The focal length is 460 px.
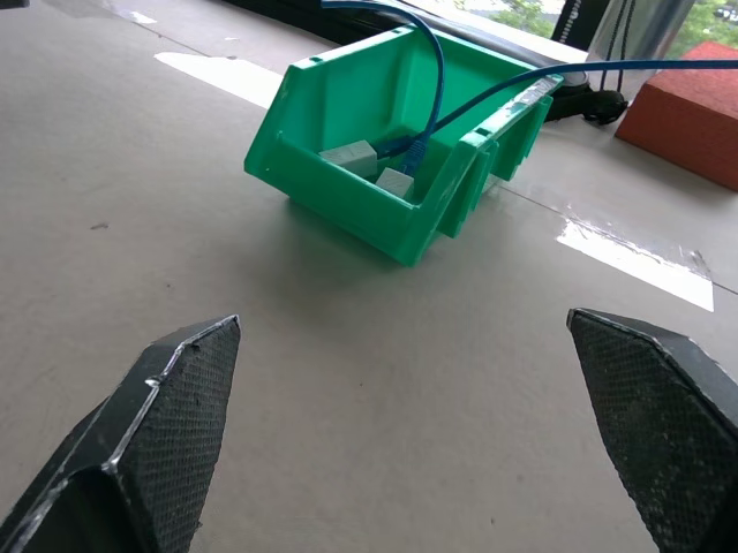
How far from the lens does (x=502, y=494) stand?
17.7cm

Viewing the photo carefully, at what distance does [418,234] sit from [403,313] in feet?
0.140

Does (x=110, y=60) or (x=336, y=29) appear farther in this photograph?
(x=336, y=29)

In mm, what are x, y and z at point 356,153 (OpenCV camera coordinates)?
(-4, -83, 308)

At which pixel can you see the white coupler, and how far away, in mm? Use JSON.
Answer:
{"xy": [348, 156], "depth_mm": 305}

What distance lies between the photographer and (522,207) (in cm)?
32.6

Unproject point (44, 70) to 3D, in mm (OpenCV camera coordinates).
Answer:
(-260, -168, 368)

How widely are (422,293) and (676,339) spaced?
177 mm

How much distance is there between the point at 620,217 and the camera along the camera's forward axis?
332 mm

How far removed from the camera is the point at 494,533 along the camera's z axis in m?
0.166

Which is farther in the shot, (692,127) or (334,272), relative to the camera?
(692,127)

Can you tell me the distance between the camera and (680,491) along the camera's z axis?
67mm

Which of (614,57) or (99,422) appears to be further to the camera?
(614,57)

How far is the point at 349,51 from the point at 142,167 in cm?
15.8

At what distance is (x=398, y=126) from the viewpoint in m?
0.373

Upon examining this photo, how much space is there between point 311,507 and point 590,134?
0.421 meters

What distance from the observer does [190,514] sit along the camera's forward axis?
0.074 m

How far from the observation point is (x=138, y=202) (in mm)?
279
